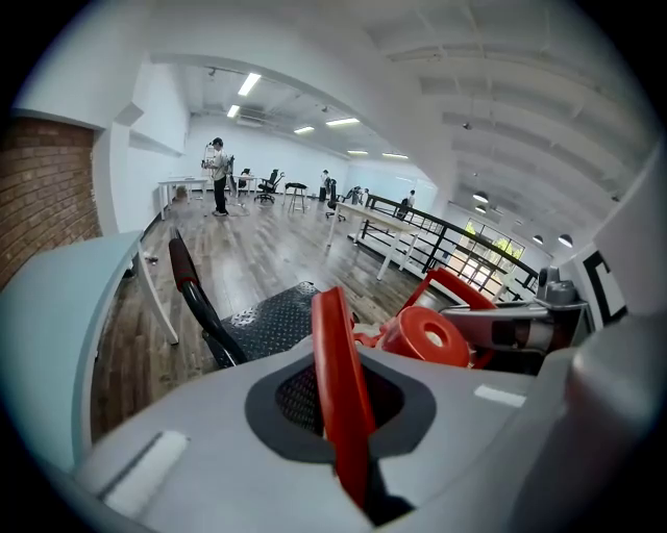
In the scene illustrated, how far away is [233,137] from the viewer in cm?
413.9

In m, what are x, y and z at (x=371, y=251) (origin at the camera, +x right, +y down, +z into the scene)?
(0.770, -0.297, 2.903)

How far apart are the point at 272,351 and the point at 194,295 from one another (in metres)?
0.689

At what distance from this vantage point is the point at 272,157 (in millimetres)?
5234

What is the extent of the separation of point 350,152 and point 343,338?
8242 millimetres

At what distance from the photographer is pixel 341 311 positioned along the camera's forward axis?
84 mm

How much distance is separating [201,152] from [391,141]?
603.1 centimetres

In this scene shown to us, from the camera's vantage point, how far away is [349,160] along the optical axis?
662.7 cm

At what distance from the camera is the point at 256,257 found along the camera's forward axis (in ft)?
5.941

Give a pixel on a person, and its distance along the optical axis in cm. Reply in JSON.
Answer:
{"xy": [217, 172], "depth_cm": 244.2}

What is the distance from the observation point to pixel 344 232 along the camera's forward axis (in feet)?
11.584

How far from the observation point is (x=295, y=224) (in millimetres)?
3273

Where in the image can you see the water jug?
(427, 338)

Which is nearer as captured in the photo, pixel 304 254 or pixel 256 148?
pixel 304 254

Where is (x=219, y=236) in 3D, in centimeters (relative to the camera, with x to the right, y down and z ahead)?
(-165.9, -45.3, 204.1)

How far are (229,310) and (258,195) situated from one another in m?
4.921

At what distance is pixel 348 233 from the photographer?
3.522m

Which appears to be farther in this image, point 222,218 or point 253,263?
point 222,218

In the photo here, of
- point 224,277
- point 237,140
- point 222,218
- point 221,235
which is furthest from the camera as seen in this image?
point 237,140
